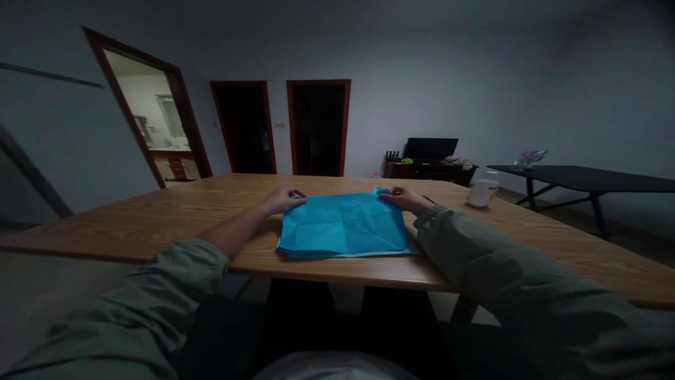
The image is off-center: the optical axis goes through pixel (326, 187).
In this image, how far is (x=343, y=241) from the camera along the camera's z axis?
345 mm

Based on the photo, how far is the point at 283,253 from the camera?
1.054 ft

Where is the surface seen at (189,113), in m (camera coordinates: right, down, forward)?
(-1.650, -1.189, 1.982)

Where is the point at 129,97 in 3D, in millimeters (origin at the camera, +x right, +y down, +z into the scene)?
(-2623, -1603, 2190)

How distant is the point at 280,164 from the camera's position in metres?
2.741

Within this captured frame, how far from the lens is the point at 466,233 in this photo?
0.258m

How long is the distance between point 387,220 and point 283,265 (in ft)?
0.807

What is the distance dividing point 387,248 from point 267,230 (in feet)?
0.905

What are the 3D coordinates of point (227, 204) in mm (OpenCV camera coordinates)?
(-333, 75, 556)

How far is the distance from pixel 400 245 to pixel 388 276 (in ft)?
0.284

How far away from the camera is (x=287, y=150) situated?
2.597 meters

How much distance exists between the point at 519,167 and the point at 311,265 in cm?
203.5

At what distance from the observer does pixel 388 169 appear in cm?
241.0

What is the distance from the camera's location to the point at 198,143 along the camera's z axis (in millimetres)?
2185

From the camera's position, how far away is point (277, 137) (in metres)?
2.548

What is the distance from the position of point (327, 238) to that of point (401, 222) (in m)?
0.171

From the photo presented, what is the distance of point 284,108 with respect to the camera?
92.42 inches
